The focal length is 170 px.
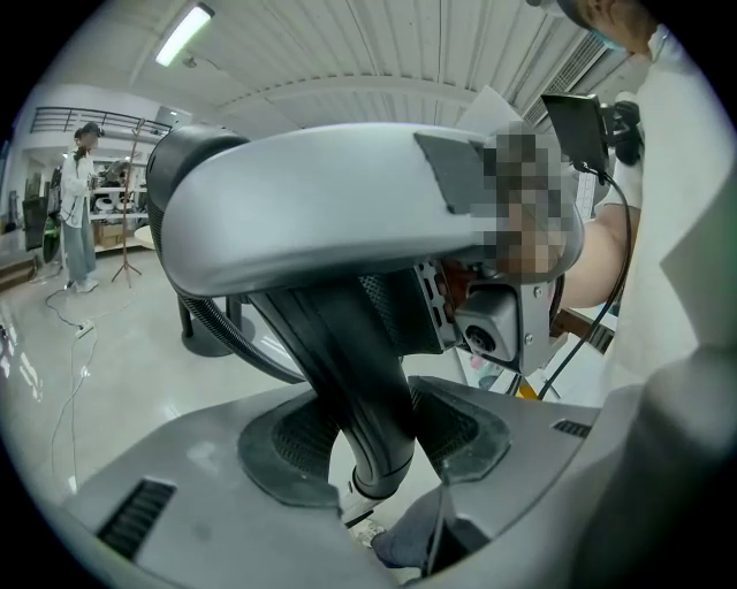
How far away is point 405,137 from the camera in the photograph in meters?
0.04

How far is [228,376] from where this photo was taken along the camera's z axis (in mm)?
807
